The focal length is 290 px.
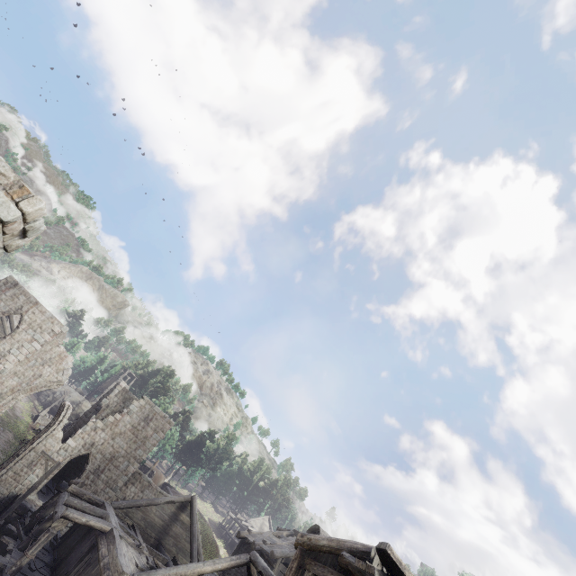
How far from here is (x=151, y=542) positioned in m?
19.2

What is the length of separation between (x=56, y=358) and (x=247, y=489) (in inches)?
2608

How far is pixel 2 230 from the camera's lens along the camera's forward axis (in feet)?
19.0

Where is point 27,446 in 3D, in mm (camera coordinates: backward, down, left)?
(-21969, 12117, 19875)

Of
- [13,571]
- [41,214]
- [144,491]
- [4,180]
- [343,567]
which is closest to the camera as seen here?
[4,180]

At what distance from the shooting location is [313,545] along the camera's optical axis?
779 centimetres

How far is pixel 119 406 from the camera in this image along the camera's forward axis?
101 ft

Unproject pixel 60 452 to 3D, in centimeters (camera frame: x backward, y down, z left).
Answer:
(-2295, 1309, 1811)

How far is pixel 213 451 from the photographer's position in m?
59.0

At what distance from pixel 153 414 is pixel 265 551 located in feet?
49.4

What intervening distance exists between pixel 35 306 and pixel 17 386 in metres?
6.30

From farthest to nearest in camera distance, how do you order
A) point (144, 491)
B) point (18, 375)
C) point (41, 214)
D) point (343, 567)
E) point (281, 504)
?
point (281, 504) → point (144, 491) → point (18, 375) → point (343, 567) → point (41, 214)

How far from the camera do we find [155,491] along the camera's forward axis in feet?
89.2

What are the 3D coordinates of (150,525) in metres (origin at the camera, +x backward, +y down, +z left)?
(-19.50, 16.06, 9.29)

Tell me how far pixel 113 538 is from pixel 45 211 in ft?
52.9

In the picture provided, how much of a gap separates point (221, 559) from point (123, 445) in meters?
16.9

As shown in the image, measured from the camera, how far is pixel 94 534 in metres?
15.1

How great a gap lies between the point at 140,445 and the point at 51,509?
9.61m

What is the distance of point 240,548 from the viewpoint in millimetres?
25562

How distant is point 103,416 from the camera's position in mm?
29703

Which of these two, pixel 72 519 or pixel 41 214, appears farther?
pixel 72 519

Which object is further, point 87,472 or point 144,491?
point 144,491

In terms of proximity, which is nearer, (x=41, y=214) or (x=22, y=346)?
(x=41, y=214)
